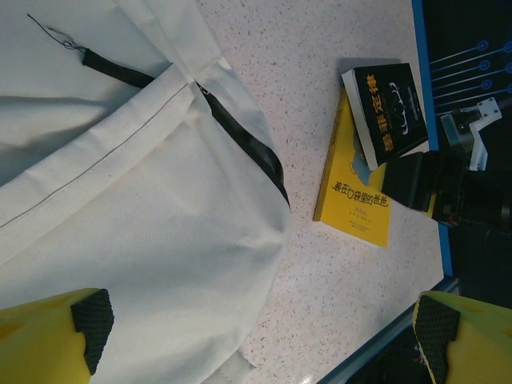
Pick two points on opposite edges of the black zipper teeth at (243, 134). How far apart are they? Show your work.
True size ≈ 11.9 cm
Endpoints: (202, 87), (282, 180)
Apparent size = √((282 - 202)² + (180 - 87)²) = 123 px
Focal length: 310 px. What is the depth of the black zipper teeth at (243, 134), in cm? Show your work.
Depth = focal length · true size / apparent size = 310 · 11.9 / 123 = 30.0 cm
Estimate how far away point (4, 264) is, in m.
0.192
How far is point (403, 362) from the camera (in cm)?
47.6
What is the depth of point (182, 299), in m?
0.230
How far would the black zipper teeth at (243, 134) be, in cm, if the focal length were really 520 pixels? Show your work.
Depth = focal length · true size / apparent size = 520 · 11.9 / 123 = 50.3 cm
